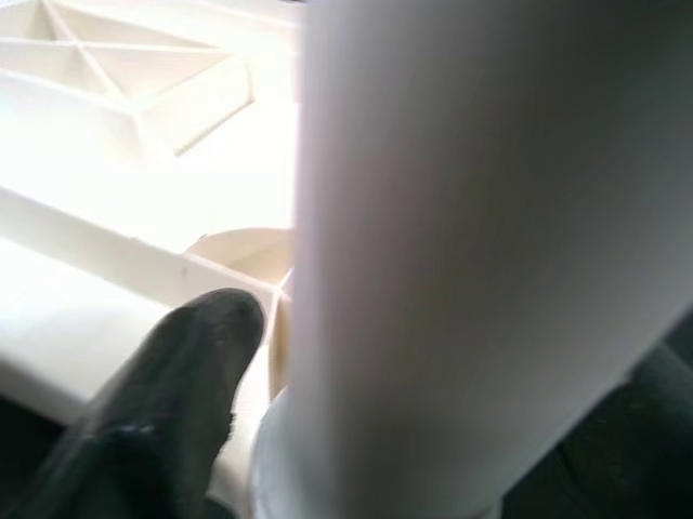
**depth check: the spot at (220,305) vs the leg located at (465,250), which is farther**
The spot at (220,305) lies farther out.

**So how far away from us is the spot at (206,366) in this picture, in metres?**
I'd say 0.065 m.

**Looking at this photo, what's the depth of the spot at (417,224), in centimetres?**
Around 5.0 cm.

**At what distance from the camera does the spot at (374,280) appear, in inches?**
Approximately 2.2 in.

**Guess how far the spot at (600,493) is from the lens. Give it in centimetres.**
Depth: 7.0 cm.

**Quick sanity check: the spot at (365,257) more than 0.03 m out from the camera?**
yes

